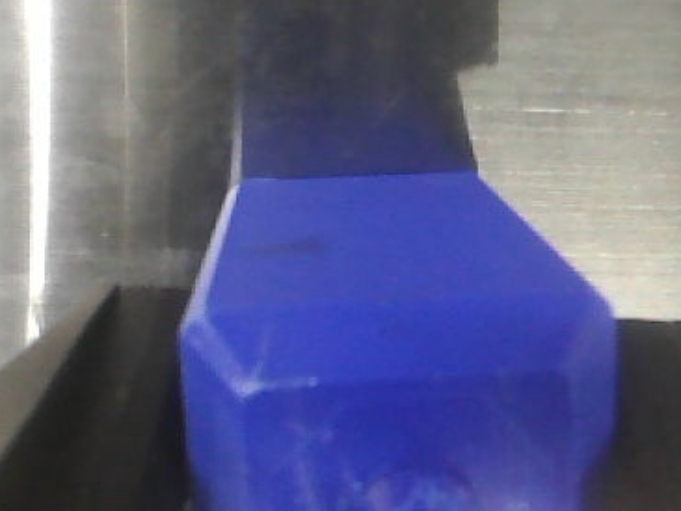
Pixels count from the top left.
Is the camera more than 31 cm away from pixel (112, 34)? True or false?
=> false
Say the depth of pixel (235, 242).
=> about 11.1 cm
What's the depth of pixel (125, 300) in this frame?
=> about 10.8 cm
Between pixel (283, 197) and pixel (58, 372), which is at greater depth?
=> pixel (283, 197)
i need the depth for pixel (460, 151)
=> about 15.0 cm
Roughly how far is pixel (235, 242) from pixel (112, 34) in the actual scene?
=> about 5.1 cm
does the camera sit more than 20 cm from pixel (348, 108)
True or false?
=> false
